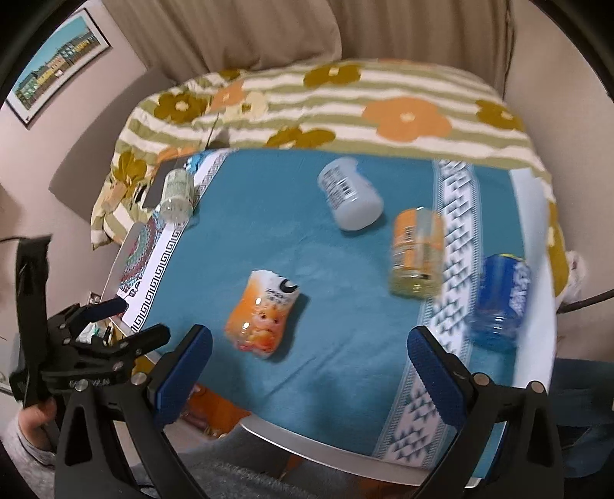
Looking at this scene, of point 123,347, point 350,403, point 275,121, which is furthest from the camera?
point 275,121

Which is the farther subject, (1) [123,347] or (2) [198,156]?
(2) [198,156]

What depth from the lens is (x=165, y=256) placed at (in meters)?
0.371

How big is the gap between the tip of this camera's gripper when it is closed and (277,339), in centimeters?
11.6

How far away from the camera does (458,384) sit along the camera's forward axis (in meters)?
0.063

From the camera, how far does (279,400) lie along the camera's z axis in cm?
23.4

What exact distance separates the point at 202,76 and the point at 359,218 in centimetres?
158.3

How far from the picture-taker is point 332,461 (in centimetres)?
17.0

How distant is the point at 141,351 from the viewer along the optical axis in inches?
5.38

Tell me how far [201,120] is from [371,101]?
818mm

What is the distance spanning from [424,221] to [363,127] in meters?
0.572

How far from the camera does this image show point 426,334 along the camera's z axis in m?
0.098

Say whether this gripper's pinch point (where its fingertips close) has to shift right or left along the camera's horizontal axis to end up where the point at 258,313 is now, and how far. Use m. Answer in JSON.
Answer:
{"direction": "left", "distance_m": 0.049}

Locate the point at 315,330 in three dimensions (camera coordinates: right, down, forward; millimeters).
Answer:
(8, 78, 259)

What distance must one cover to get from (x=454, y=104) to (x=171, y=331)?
105.1cm

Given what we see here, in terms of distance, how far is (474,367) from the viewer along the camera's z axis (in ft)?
0.632

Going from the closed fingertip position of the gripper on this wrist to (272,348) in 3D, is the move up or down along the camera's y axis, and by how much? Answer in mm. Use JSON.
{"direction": "down", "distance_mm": 52}

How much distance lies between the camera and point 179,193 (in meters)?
0.350

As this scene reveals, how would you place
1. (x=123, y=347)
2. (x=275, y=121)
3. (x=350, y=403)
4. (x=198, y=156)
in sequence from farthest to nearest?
(x=275, y=121) > (x=198, y=156) > (x=350, y=403) > (x=123, y=347)

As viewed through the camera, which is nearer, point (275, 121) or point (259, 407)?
point (259, 407)

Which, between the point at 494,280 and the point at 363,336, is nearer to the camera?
the point at 494,280

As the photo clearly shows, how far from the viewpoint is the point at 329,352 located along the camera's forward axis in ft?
0.804

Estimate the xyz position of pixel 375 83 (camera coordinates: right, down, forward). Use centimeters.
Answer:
(27.0, -70.6, 70.9)

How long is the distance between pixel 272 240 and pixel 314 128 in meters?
0.558

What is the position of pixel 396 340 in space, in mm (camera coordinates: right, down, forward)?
(96, 85, 232)

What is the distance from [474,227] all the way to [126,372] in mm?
385

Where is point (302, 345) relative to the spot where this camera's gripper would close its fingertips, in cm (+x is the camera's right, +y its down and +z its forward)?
(-0.7, 5.8, 12.6)
